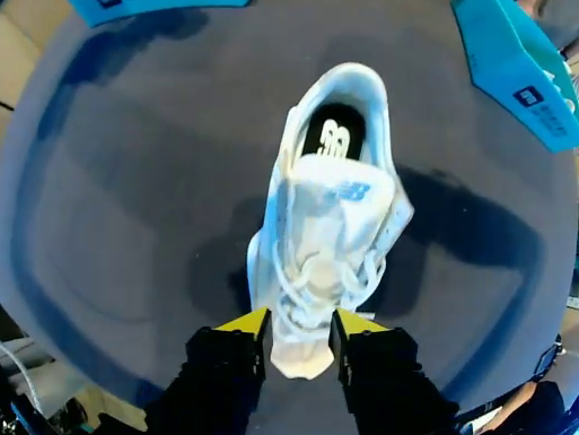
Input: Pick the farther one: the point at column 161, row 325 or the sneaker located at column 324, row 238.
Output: the point at column 161, row 325
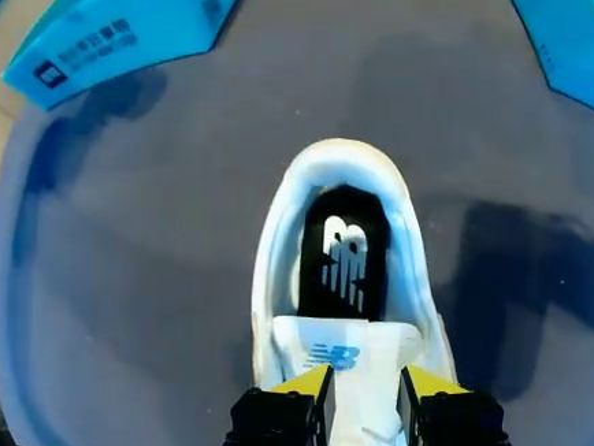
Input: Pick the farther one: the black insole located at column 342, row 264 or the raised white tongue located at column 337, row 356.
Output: the black insole
